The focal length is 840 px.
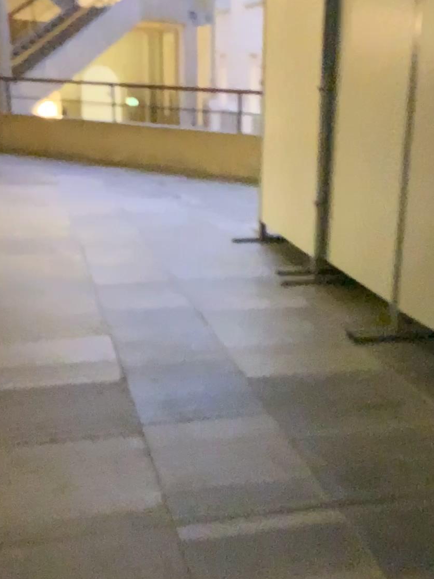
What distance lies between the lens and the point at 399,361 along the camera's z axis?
11.3 ft

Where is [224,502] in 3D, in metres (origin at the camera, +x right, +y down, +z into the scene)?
(0.02, 0.58, 2.28)

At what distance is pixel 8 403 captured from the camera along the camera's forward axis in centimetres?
297

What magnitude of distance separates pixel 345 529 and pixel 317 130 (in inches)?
116

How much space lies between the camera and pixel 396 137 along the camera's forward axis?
368cm

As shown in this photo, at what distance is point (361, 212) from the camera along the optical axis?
4.12 meters

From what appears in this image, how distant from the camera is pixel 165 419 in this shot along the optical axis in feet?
9.28

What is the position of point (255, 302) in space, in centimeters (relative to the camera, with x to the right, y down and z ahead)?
(19, 7, 426)

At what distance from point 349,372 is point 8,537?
1598mm

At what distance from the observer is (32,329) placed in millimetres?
3781

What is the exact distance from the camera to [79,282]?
4.57 m

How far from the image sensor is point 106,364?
335 centimetres

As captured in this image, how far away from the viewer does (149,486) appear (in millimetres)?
2366

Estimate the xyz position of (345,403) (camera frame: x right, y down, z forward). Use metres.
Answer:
(0.46, 0.41, 2.98)
